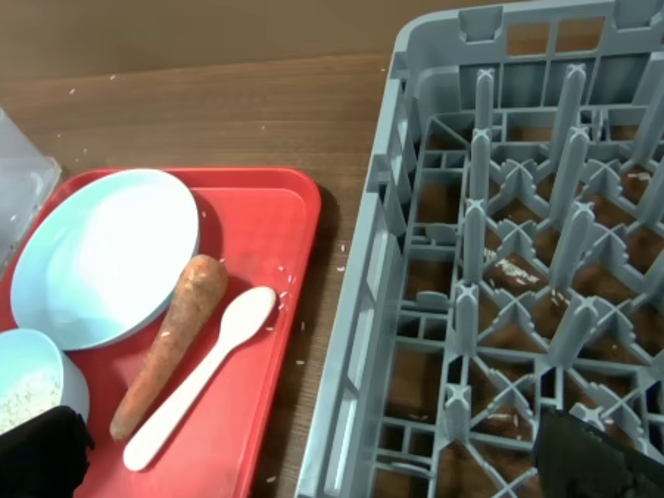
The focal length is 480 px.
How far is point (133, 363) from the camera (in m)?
0.374
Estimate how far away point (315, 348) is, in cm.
34.1
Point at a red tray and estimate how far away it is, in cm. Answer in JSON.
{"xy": [273, 218], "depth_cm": 41.1}
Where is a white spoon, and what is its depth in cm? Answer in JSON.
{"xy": [203, 374], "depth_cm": 34.5}
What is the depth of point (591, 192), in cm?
33.0
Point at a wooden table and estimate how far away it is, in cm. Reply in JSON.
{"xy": [256, 117], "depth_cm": 49.4}
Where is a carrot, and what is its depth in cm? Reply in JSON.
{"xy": [168, 346], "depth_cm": 34.7}
